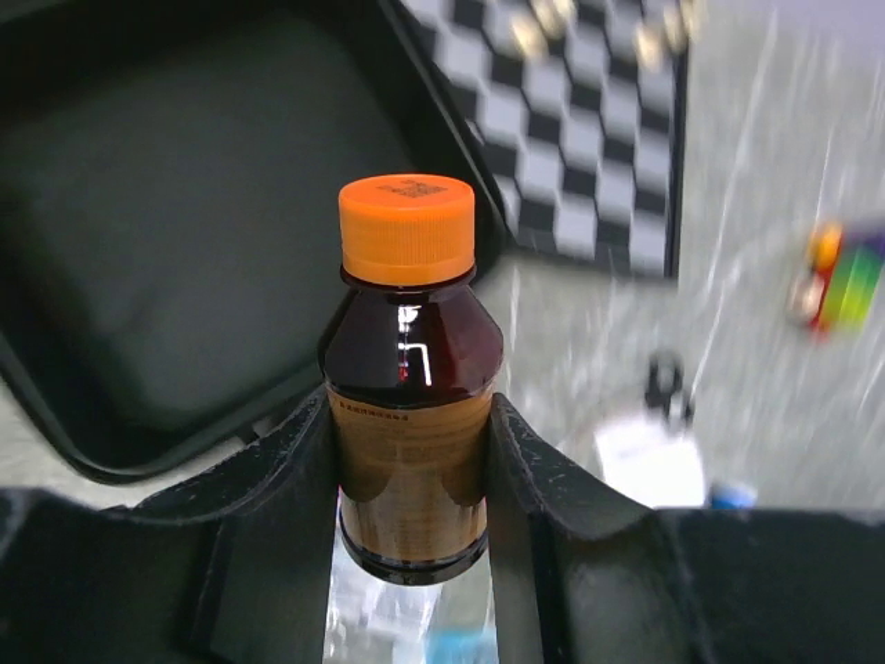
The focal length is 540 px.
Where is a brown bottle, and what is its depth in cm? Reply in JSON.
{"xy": [410, 346], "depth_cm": 11.3}
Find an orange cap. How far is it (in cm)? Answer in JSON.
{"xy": [407, 224], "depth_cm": 10.6}
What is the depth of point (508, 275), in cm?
42.2
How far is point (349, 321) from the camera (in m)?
0.12
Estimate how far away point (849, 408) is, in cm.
55.3
